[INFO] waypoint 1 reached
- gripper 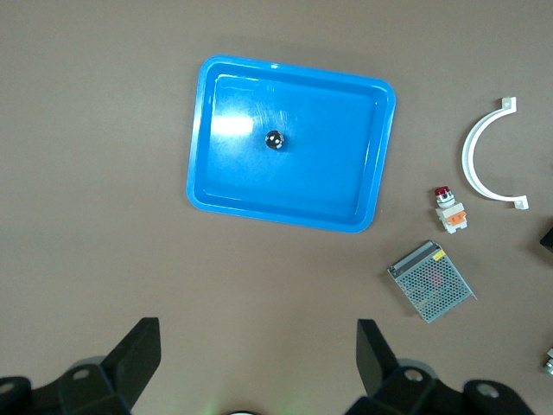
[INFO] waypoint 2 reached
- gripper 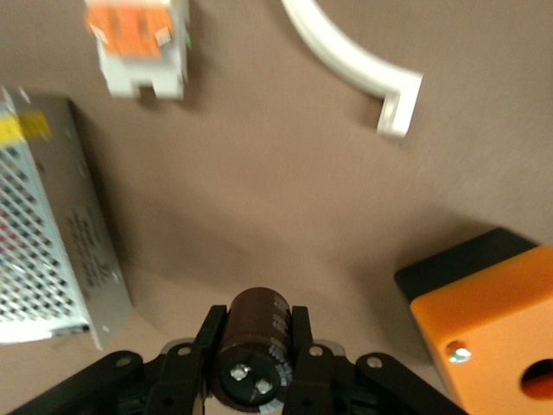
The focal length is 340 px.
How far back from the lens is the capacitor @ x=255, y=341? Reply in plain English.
In camera coordinates, the capacitor @ x=255, y=341 has a depth of 11.7 cm.

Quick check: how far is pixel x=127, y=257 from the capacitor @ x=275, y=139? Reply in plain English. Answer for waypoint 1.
In the real scene, pixel x=127, y=257 and the capacitor @ x=275, y=139 are separated by 36.0 cm, point to point.

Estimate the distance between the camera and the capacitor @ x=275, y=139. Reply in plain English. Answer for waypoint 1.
The distance between the camera and the capacitor @ x=275, y=139 comes out to 55.3 cm.

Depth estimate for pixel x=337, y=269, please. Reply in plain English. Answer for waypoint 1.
From the look of it, pixel x=337, y=269 is 63.5 cm from the camera.

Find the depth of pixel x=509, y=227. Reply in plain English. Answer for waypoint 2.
From where the picture was taken, pixel x=509, y=227 is about 18.5 cm away.

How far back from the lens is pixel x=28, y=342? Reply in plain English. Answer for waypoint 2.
The picture puts pixel x=28, y=342 at a depth of 21.1 cm.

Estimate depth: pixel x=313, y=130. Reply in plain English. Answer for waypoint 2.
The picture puts pixel x=313, y=130 at a depth of 17.3 cm.

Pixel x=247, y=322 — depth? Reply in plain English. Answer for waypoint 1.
Looking through the camera, pixel x=247, y=322 is about 65.5 cm away.

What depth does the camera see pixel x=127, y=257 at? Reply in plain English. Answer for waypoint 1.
Pixel x=127, y=257 appears at a camera distance of 63.7 cm.

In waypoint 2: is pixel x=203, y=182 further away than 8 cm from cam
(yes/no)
Yes

